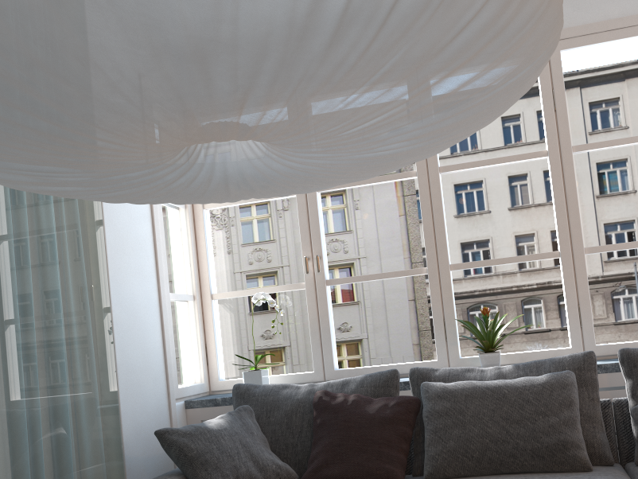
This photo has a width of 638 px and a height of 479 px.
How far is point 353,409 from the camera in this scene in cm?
301

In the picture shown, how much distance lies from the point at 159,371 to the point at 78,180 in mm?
2102

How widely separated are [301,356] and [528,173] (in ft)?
81.6

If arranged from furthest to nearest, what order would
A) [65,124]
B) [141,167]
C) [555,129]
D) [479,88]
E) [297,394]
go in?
[555,129] → [297,394] → [141,167] → [479,88] → [65,124]

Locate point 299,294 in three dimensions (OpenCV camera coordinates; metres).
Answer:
(-1.74, 4.98, 63.12)

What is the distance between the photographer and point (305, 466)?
9.97 ft

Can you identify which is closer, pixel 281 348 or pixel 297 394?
pixel 297 394

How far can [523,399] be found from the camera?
281 centimetres

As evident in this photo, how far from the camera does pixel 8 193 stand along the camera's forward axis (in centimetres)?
265

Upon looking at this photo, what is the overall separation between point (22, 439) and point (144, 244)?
1283mm

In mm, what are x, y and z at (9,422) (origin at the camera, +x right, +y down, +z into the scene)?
(-1076, 636, 2443)

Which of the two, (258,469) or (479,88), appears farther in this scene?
(258,469)

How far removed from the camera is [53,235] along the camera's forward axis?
9.40 ft

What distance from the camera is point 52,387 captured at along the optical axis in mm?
2696

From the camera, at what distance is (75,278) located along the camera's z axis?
295 centimetres

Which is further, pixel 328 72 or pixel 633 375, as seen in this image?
pixel 633 375

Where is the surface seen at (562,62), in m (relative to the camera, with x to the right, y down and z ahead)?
(9.12, -6.59, 26.69)

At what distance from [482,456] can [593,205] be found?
55.5 m

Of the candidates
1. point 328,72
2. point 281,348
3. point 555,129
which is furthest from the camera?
point 281,348

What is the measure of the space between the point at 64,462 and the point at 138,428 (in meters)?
0.57

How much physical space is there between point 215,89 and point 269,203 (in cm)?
6375

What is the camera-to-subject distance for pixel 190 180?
5.60 ft

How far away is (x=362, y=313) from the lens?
200 feet
